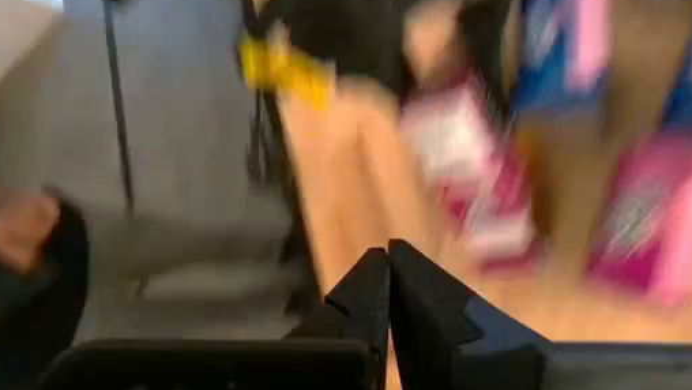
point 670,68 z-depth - 11.8 inches
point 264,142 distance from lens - 20.3 inches
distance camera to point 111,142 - 88.7 inches
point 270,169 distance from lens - 19.4 inches
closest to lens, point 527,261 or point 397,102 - point 397,102
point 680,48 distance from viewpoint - 11.8 inches
